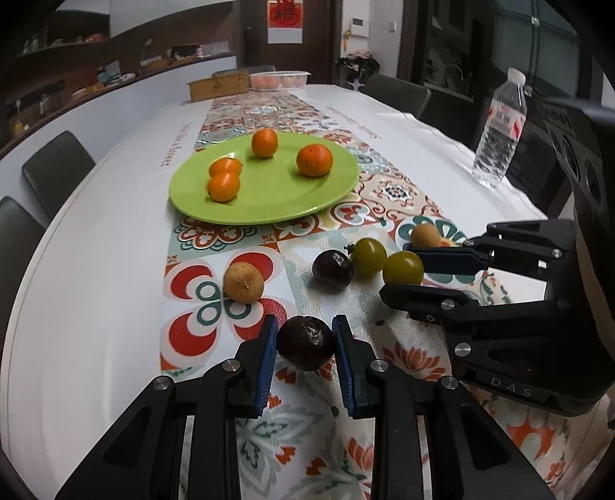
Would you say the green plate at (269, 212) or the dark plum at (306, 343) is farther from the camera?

The green plate.

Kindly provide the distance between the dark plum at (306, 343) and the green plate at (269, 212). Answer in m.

0.12 m.

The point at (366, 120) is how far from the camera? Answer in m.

0.47 m.

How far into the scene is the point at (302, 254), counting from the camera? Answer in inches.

7 in.

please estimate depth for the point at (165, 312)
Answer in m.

0.15 m.

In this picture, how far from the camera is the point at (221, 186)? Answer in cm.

21 cm.

